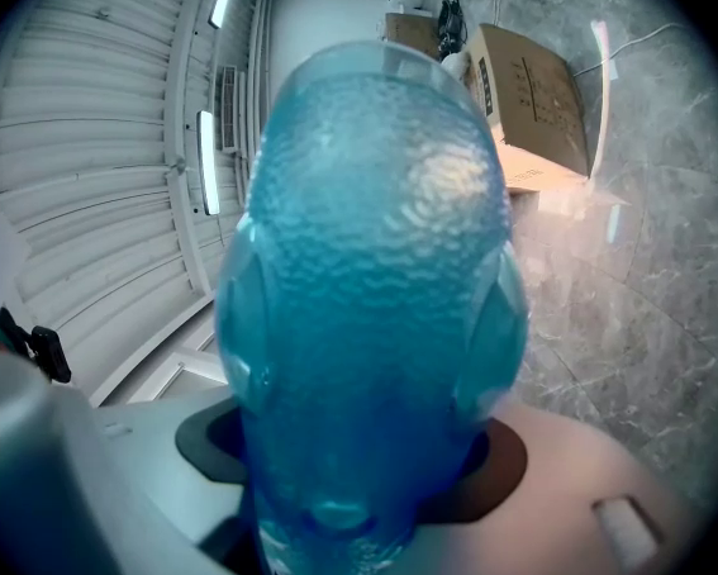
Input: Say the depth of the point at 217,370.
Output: 4.1 feet
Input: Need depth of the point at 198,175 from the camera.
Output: 5.1 feet
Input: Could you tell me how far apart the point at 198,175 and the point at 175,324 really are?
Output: 5.4 feet
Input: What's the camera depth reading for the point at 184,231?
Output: 4.9 feet
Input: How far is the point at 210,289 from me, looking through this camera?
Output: 6.0 feet
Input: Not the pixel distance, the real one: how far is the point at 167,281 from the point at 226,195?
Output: 4.6 feet
